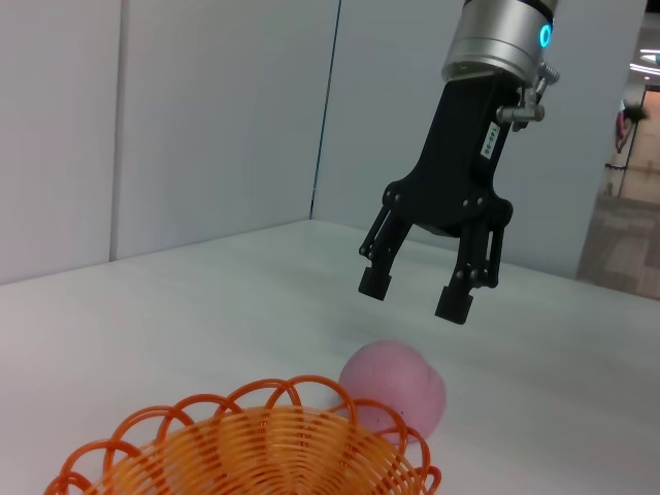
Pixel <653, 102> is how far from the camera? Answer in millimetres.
1941 mm.
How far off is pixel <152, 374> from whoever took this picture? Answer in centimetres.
38.4 cm.
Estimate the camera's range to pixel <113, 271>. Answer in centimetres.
55.8 cm.
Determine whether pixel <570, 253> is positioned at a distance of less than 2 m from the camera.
Yes.
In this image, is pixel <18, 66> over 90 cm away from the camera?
No.
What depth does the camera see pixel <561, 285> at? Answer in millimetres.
708 mm.
